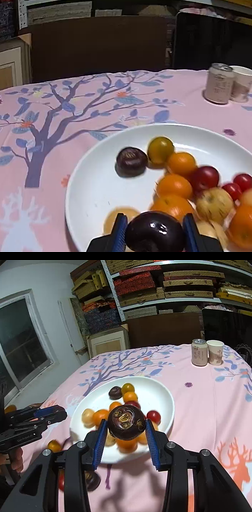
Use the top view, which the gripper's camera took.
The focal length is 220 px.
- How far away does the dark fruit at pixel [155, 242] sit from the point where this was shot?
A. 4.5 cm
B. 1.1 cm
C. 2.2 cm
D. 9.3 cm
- D
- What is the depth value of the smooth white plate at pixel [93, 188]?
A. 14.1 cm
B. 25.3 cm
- B
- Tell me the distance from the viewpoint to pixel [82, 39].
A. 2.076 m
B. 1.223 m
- B
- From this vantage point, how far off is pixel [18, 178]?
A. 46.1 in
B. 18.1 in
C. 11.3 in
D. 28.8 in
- C
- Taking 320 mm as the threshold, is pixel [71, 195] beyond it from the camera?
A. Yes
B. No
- B
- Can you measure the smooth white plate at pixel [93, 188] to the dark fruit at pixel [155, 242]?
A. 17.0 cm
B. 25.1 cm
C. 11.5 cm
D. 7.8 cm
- A
